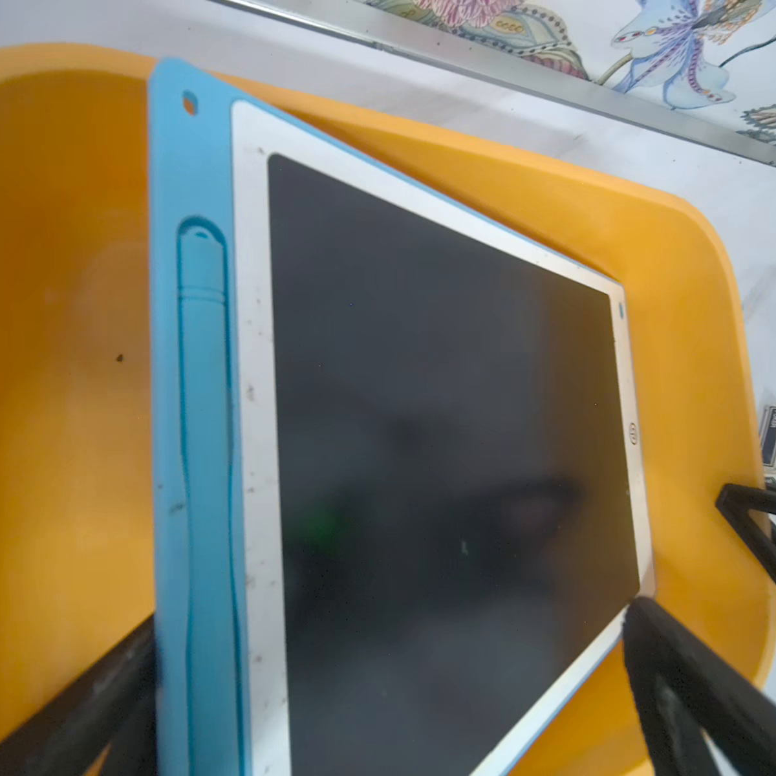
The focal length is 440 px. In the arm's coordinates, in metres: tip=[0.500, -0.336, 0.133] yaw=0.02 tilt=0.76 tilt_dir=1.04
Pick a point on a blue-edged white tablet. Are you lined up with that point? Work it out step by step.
Blue-edged white tablet: pixel (402, 531)
Spot straight below the gripper: (370, 591)
Gap right in the picture ≈ 0.012 m
Gap up in the picture ≈ 0.013 m
Picture right, in the arm's axes = (cos(yaw), sin(yaw)) = (cos(0.02), sin(0.02)) = (1.000, 0.020)
Picture up, in the arm's axes = (-sin(yaw), cos(yaw)) = (-0.020, 1.000)
Move = gap right * picture right + gap up * picture up = 0.012 * (1.000, 0.020) + 0.013 * (-0.020, 1.000) = (0.012, 0.013) m
New position = tip + move = (0.500, -0.336) + (0.012, 0.013) = (0.512, -0.323) m
Distance to move = sqrt(0.012^2 + 0.013^2) = 0.018 m
Lined up (within 0.02 m)? 0.018 < 0.02, so yes
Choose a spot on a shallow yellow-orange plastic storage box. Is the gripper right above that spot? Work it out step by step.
Shallow yellow-orange plastic storage box: pixel (49, 502)
Spot straight below the gripper: (370, 591)
Gap right in the picture ≈ -0.092 m
Gap up in the picture ≈ 0.019 m
Picture right, in the arm's axes = (cos(yaw), sin(yaw)) = (cos(0.02), sin(0.02)) = (1.000, 0.020)
Picture up, in the arm's axes = (-sin(yaw), cos(yaw)) = (-0.020, 1.000)
Move = gap right * picture right + gap up * picture up = -0.092 * (1.000, 0.020) + 0.019 * (-0.020, 1.000) = (-0.092, 0.017) m
New position = tip + move = (0.500, -0.336) + (-0.092, 0.017) = (0.408, -0.319) m
Distance to move = sqrt((-0.092)^2 + 0.017^2) = 0.094 m
Lined up (within 0.02 m)? 0.094 >= 0.02, so no
